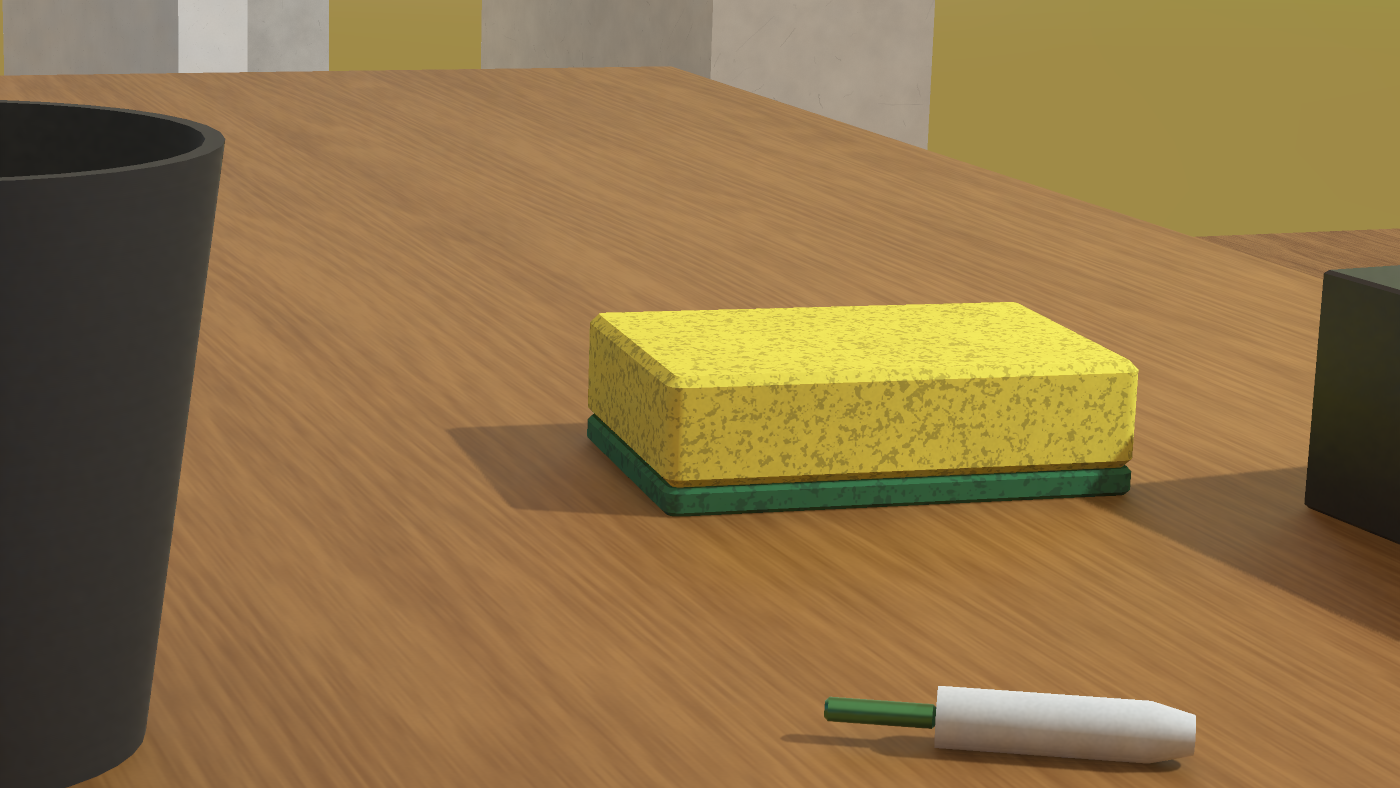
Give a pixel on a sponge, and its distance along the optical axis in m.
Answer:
[857, 407], 0.590 m

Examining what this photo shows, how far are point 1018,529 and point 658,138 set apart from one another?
56.1cm

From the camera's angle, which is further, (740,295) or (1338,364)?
(740,295)

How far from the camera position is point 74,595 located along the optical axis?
41.7 centimetres

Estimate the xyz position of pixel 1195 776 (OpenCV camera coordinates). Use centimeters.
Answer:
(7.8, 6.0, 44.8)

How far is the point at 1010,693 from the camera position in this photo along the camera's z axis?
0.45m

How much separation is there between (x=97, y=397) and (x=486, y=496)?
0.635 feet

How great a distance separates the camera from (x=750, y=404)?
1.913ft

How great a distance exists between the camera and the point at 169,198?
409 millimetres

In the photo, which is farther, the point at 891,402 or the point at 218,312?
the point at 218,312

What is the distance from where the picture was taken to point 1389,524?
584mm

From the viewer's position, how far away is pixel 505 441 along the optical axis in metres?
0.64

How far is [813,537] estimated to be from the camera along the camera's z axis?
574 millimetres

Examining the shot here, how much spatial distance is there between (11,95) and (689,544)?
0.70 m

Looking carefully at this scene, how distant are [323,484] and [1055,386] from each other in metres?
0.16

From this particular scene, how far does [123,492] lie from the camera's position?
0.42 meters

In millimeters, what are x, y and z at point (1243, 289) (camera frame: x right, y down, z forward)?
(163, -31, 852)

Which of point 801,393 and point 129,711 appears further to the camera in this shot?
point 801,393
